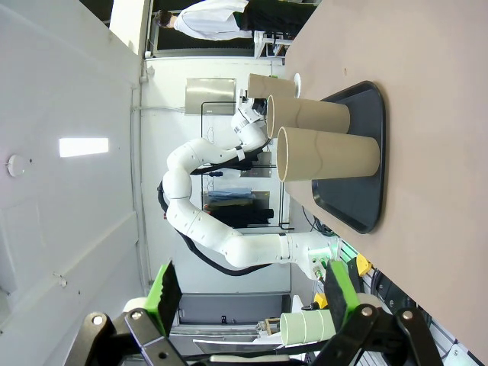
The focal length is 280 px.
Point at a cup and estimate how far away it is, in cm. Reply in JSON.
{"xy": [309, 154], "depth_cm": 38.9}
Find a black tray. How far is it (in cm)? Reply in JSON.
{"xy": [353, 200], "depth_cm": 50.8}
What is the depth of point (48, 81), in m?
1.783
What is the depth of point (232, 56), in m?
4.110
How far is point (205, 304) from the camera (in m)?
4.660
